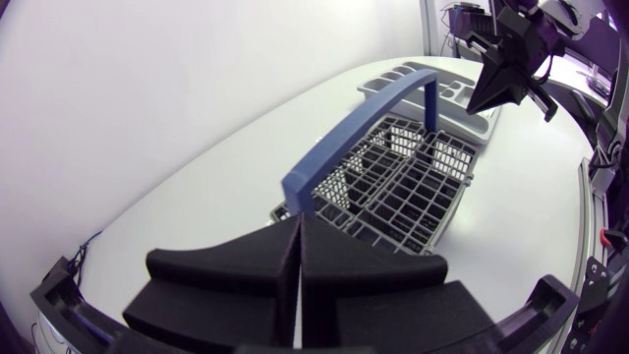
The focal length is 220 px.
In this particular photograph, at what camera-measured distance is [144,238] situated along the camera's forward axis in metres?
0.399

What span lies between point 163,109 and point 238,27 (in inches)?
12.34

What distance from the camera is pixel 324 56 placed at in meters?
0.774

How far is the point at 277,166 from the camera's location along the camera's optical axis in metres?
0.479

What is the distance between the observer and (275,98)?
0.719 m

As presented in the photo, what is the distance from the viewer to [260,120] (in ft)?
2.202

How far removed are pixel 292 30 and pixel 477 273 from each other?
0.782 metres

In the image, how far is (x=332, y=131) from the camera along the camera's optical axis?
0.146 m

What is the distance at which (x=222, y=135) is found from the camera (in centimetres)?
65.0

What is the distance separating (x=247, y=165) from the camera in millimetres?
510

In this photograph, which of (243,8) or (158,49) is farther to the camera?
(243,8)

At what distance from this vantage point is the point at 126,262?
351 millimetres

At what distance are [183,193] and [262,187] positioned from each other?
22.6cm

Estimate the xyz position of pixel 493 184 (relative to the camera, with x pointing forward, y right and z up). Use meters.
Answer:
(0.289, 0.334, -0.042)

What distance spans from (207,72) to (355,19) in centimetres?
64.1

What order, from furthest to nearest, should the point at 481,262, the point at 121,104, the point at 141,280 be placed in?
the point at 121,104, the point at 141,280, the point at 481,262

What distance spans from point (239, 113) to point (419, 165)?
0.567 meters

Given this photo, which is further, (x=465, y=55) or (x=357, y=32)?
(x=465, y=55)

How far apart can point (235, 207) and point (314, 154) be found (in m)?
0.327

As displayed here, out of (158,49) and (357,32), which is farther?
(357,32)

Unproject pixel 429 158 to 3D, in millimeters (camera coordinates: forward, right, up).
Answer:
(230, 144, 2)

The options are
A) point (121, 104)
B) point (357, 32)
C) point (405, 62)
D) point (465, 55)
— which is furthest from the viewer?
point (465, 55)

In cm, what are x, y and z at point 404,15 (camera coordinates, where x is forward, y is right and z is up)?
(95.9, 55.2, 80.9)
